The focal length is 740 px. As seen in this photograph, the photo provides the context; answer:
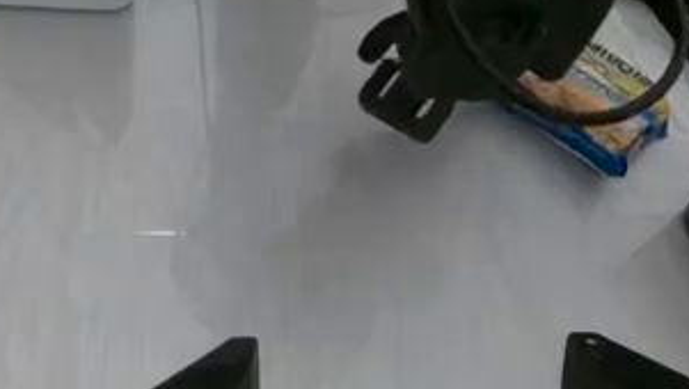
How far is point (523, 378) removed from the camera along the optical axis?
0.38 m

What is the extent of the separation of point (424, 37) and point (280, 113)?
0.505 feet

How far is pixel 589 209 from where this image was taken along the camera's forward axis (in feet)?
1.62

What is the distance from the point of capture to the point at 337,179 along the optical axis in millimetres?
445

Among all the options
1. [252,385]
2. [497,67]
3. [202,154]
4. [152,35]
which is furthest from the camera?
[152,35]

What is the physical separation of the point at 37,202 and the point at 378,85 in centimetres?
20.7

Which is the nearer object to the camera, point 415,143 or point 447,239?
point 447,239

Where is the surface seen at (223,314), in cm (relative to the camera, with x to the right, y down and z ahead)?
(-5.9, 5.9, 35.8)

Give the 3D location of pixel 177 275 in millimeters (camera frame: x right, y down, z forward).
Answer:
(-83, 41, 366)

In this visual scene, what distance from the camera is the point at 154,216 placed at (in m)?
0.39

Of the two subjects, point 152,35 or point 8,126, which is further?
point 152,35

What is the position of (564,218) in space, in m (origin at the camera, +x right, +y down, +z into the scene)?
(0.142, 0.016, 0.479)

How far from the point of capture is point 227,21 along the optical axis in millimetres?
523

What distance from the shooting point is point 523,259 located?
44.4 centimetres

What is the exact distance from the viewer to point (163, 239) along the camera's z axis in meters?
0.38

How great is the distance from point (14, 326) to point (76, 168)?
103 mm

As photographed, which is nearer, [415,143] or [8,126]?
[8,126]

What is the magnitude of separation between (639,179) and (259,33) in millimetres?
290

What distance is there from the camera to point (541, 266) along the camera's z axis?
44.3 centimetres

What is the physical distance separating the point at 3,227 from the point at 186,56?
7.00 inches

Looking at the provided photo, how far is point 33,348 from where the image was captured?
1.045 feet

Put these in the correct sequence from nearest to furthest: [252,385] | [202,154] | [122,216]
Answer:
[252,385]
[122,216]
[202,154]
